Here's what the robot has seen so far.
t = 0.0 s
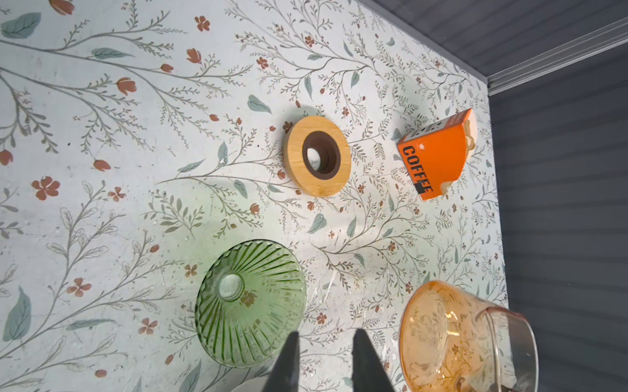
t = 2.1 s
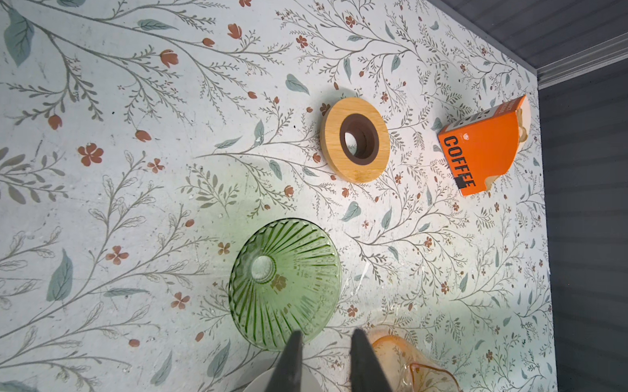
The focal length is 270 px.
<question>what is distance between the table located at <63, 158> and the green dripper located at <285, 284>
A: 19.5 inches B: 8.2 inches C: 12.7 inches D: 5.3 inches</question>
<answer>B</answer>
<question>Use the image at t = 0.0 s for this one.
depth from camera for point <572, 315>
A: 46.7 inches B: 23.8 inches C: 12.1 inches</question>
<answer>B</answer>
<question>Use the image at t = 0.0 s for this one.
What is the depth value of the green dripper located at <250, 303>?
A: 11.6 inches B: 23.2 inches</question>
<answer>A</answer>
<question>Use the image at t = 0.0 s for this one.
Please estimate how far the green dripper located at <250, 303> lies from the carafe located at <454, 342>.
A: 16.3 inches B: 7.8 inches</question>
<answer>B</answer>
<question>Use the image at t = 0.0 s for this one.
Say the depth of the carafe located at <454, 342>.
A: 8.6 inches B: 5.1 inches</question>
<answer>A</answer>
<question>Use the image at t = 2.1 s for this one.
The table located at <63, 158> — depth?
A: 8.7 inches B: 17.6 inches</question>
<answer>A</answer>
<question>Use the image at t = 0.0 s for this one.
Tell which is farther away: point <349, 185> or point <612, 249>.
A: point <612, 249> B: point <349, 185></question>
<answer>A</answer>
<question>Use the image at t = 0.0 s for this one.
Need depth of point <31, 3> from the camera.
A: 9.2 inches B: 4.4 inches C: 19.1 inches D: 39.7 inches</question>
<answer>A</answer>
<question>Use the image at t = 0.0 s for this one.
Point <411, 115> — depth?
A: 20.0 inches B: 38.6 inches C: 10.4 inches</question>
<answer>A</answer>
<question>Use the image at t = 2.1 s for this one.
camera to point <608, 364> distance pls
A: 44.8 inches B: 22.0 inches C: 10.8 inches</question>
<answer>B</answer>
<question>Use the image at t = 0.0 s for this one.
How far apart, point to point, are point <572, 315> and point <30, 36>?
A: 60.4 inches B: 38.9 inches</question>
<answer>B</answer>
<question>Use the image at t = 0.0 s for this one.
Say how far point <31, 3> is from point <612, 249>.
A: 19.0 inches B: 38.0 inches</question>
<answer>B</answer>
